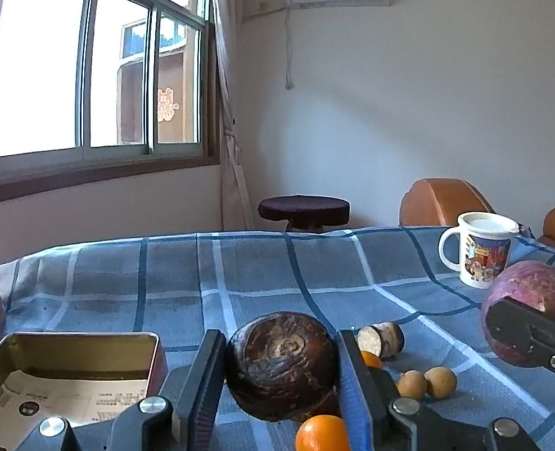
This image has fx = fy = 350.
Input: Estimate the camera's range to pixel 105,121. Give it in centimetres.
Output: 155.0 centimetres
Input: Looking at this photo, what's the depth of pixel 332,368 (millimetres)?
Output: 103 millimetres
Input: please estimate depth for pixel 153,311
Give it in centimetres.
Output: 38.0 centimetres
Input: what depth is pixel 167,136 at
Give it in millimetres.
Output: 2125 millimetres
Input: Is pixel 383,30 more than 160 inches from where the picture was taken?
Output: no
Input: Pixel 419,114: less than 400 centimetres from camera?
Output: yes
